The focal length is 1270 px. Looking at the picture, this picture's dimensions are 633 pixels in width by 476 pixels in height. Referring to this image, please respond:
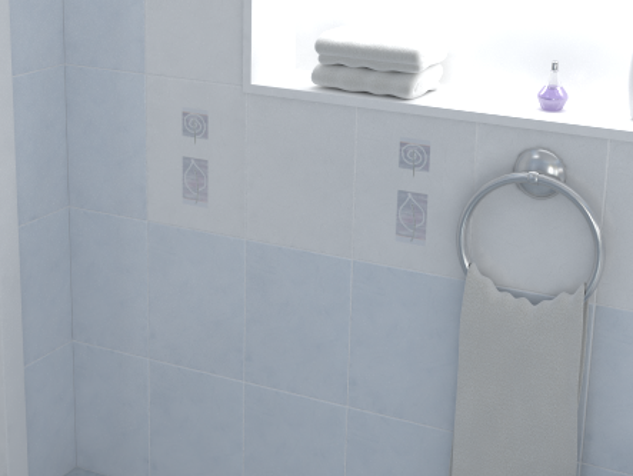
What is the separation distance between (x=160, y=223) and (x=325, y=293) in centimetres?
42

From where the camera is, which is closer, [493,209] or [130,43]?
[493,209]

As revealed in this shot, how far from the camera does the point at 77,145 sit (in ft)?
9.39

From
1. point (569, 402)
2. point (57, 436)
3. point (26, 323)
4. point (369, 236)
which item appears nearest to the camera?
point (569, 402)

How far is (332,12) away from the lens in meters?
2.70

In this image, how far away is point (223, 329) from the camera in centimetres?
282

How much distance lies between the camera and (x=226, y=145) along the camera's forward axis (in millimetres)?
2683

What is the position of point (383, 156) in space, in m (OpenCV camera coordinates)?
(0.13, -0.16, 2.52)

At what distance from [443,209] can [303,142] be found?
33 cm

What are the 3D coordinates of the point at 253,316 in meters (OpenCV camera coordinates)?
(-0.14, 0.17, 2.77)

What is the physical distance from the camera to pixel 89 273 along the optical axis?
9.66ft

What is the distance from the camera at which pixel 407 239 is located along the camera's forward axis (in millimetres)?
2550

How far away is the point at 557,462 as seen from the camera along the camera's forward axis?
8.08 ft

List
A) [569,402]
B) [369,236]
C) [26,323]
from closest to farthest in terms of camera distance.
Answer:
[569,402], [369,236], [26,323]

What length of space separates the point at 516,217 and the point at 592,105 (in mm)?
280

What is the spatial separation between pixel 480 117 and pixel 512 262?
11.4 inches

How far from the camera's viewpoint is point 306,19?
2.73 meters

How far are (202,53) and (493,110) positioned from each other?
25.2 inches

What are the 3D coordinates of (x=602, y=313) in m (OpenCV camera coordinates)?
(0.54, 0.14, 2.41)

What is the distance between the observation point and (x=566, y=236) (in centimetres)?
240

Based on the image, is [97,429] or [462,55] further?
[97,429]

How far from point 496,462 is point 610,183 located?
1.96 ft
